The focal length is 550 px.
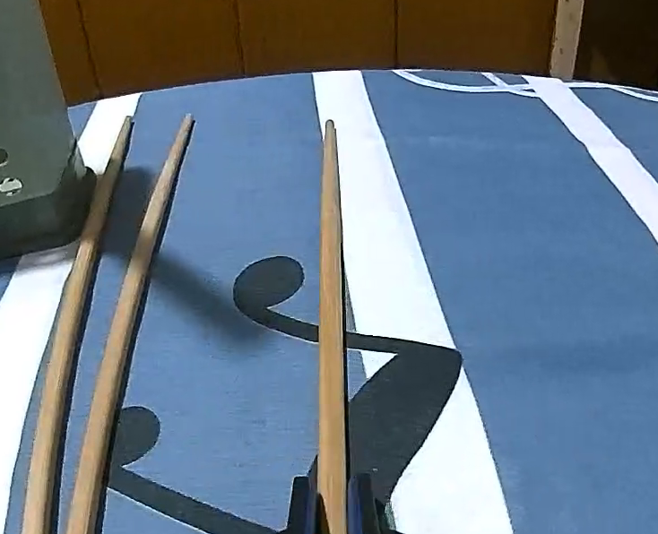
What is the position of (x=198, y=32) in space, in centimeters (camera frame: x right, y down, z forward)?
(-31.4, -58.5, 125.3)

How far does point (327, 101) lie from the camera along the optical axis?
0.29 meters

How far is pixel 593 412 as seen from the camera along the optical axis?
0.466ft

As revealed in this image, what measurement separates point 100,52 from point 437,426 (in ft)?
4.57

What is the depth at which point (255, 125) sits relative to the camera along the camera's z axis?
27.5cm

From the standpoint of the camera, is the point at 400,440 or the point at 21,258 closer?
the point at 400,440

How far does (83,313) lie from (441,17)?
1.32 metres

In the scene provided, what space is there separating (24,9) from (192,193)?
0.11 meters

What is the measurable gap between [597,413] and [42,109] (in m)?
0.22

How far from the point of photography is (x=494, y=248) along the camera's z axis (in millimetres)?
198

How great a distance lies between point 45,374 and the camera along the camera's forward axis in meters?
0.16

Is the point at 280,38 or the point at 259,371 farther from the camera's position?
the point at 280,38

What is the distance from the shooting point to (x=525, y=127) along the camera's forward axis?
27.3cm

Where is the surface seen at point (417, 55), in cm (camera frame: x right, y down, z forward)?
(22.2, -54.9, 134.5)

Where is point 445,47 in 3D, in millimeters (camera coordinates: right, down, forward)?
(292, -573, 1331)

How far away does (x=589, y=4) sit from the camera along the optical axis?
121.9 centimetres

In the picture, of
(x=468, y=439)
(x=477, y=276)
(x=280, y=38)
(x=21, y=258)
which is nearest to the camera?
(x=468, y=439)

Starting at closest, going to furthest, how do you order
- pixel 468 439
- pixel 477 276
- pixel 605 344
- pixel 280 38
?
pixel 468 439
pixel 605 344
pixel 477 276
pixel 280 38

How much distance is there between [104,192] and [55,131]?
0.04 meters

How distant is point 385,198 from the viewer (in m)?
0.22

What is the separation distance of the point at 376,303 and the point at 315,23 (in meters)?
1.25

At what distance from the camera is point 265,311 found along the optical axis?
17.6cm

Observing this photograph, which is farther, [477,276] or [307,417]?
[477,276]
